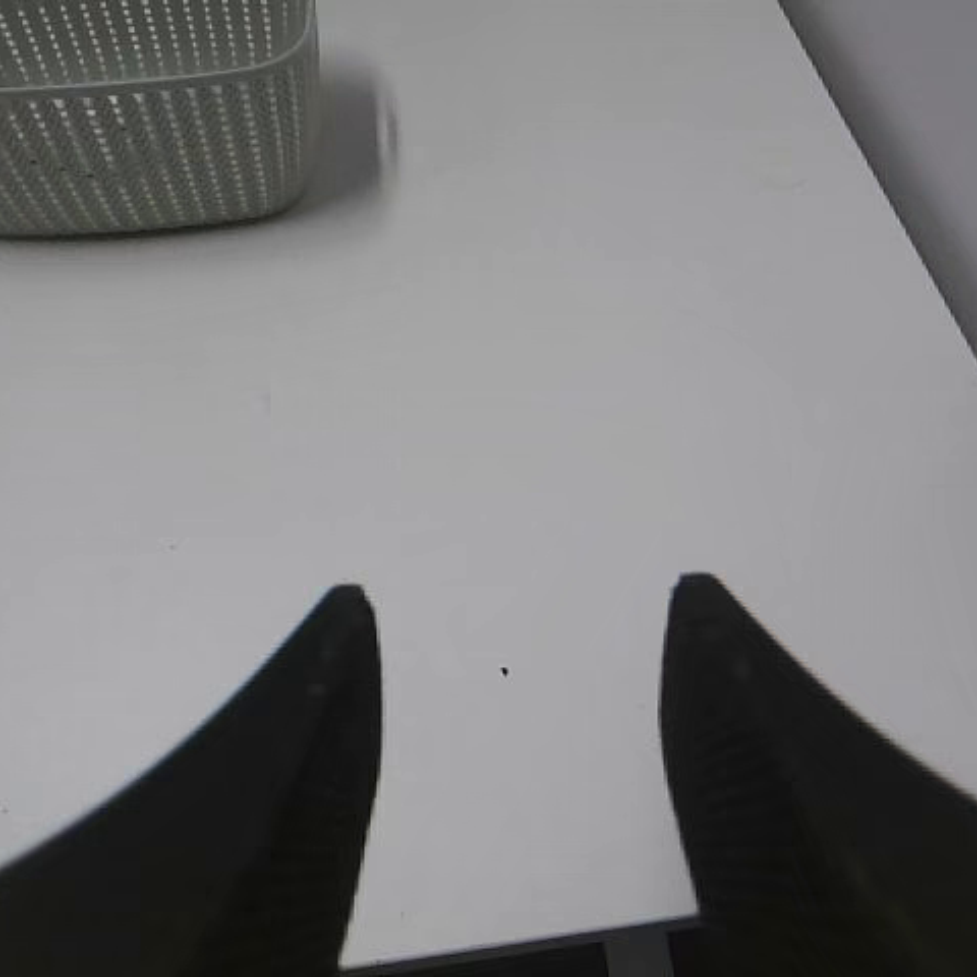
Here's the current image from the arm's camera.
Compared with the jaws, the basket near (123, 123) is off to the left.
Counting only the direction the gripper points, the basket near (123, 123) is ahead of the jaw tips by 38 cm.
